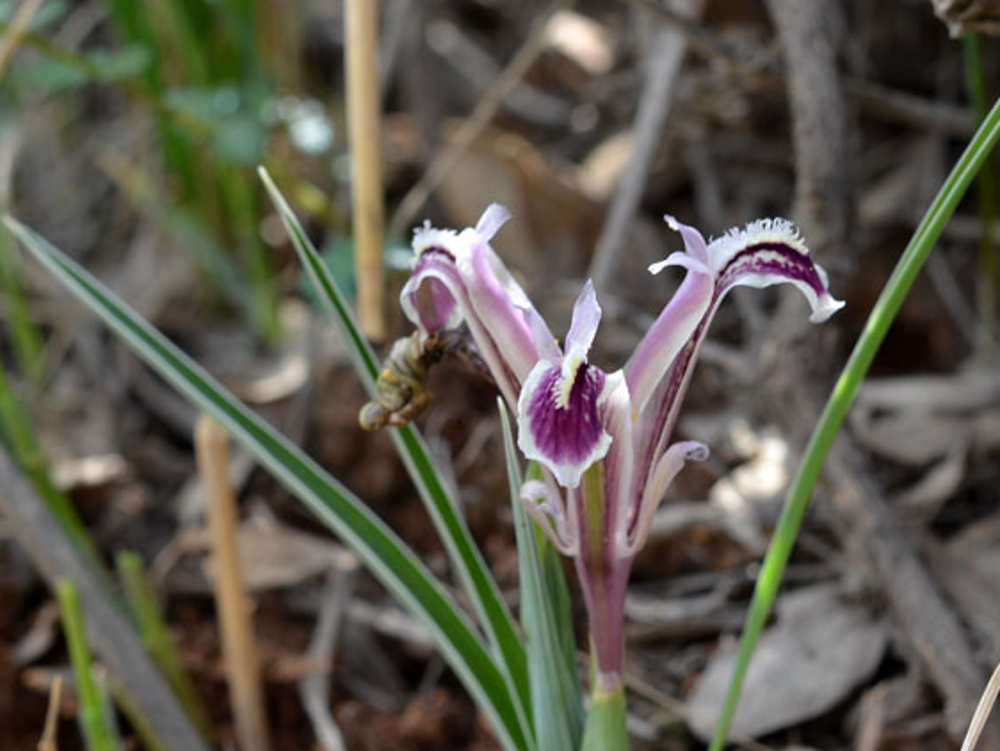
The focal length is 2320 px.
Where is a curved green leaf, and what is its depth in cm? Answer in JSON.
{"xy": [321, 502], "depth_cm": 29.0}
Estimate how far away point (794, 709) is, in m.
0.341
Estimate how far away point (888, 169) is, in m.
0.422
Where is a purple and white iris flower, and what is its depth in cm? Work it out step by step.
Position in the image: (591, 403)
Opposite edges: (595, 684), (669, 221)
Size in pixels = sqrt((669 - 595)^2 + (684 - 221)^2) = 469 px
Physical size ≈ 5.2 cm
Distance = focal length * physical size / size in pixels = 2320 * 5.2 / 469 = 25.7 cm
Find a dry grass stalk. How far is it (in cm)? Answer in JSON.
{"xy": [233, 605], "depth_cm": 35.1}
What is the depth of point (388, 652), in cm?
38.6
